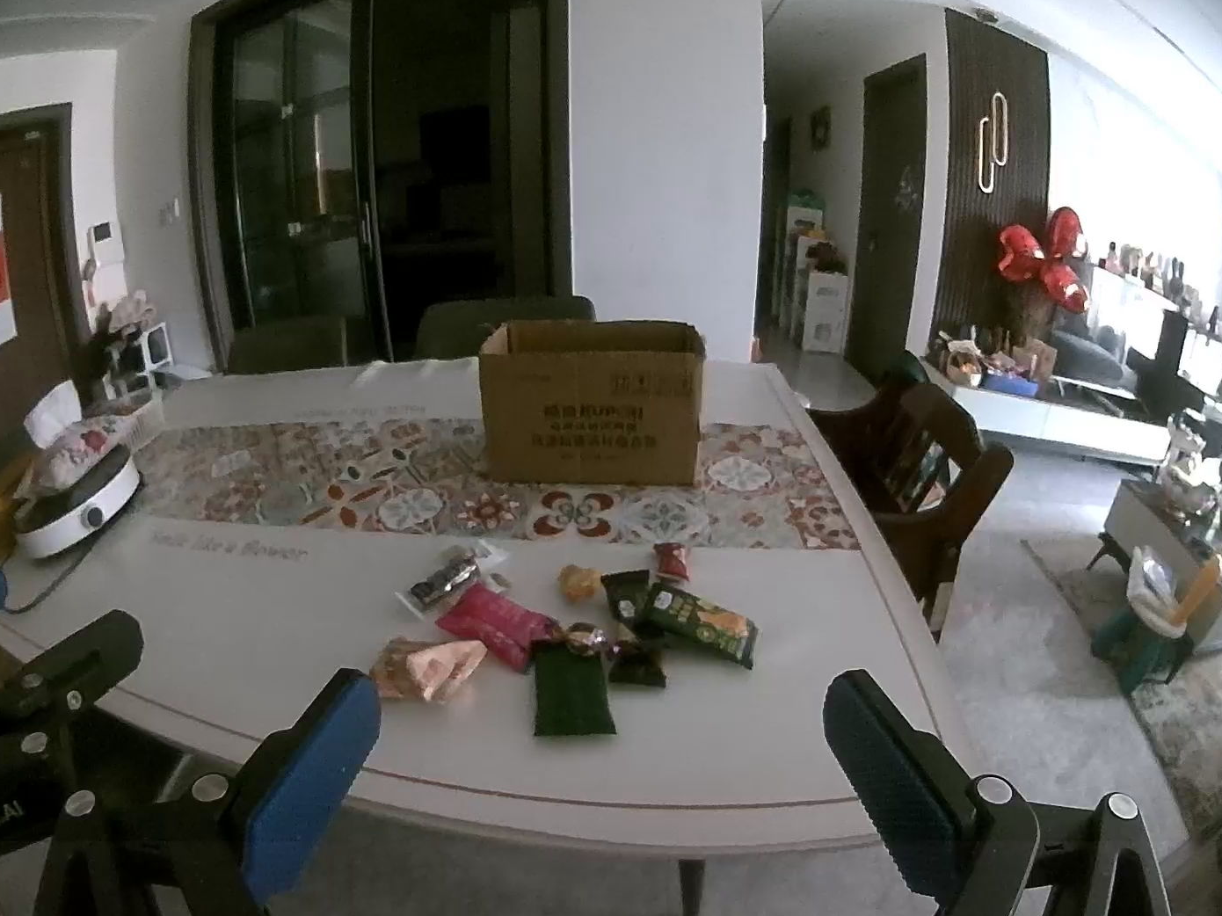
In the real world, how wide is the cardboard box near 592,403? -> 228 mm
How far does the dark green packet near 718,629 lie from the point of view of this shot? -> 392 mm
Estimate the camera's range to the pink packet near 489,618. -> 399 mm
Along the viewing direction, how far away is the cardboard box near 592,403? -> 550 mm
